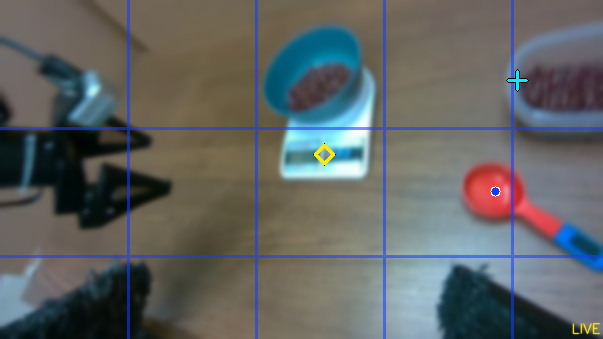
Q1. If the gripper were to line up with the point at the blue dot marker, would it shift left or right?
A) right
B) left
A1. A

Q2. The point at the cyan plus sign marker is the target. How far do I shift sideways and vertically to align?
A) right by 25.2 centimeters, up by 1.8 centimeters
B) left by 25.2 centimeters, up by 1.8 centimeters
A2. A

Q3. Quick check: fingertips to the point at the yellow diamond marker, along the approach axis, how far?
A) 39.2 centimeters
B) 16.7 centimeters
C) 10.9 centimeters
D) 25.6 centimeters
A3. A

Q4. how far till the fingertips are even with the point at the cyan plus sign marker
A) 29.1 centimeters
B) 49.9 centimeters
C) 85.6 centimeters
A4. A

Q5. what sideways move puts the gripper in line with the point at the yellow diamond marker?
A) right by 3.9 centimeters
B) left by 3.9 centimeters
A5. A

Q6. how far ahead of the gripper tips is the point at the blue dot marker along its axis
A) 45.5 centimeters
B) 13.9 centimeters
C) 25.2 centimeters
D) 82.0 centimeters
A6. C

